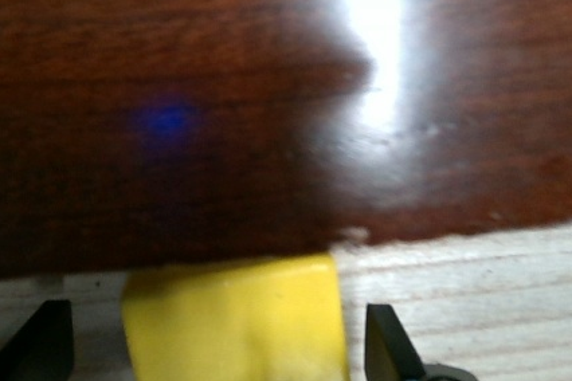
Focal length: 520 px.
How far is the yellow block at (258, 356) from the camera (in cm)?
12.1
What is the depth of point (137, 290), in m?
0.116
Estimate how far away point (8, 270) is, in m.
0.072
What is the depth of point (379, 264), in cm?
17.3
